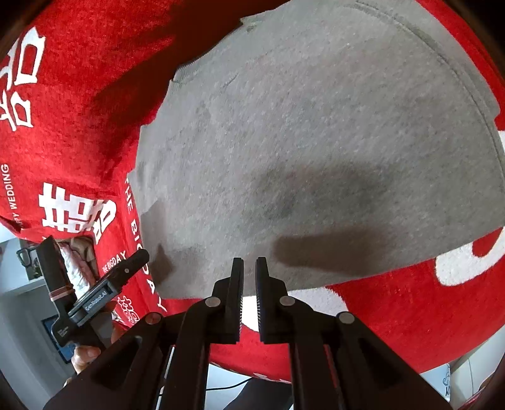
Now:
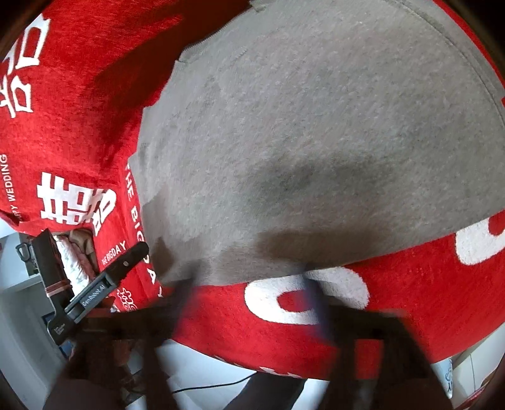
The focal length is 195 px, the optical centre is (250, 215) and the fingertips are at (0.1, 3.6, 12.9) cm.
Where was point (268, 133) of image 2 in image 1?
[254, 165]
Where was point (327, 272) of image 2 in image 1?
[309, 292]
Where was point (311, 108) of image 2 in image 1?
[294, 141]
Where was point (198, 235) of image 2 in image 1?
[194, 252]
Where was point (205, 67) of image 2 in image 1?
[199, 90]
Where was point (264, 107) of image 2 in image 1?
[251, 137]
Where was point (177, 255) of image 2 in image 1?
[175, 268]
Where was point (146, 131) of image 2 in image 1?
[143, 149]
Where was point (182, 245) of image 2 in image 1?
[180, 260]
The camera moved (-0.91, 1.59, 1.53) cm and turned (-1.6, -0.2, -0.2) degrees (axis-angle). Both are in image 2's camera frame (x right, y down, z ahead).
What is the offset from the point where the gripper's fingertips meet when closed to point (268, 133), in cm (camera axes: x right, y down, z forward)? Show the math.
In image 1: (254, 165)
Lens distortion: too large to triangulate
Depth ~ 13.2 cm
Right of the camera ~ 1.3 cm
Down from the camera ~ -6.0 cm
Offset = (right, down, depth) - fingertips = (1.3, -6.0, 13.2) - (0.1, 3.6, 12.9) = (1.2, -9.6, 0.3) cm
Would closing now pinch that exact spot? no
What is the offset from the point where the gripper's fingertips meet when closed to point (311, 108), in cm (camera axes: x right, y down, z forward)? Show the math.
In image 1: (294, 141)
Lens distortion: too large to triangulate
Depth ~ 11.2 cm
Right of the camera ~ 4.1 cm
Down from the camera ~ -7.2 cm
Offset = (right, down, depth) - fingertips = (4.1, -7.2, 11.2) - (0.1, 3.6, 12.9) = (4.0, -10.8, -1.7) cm
Would closing now pinch that exact spot? no
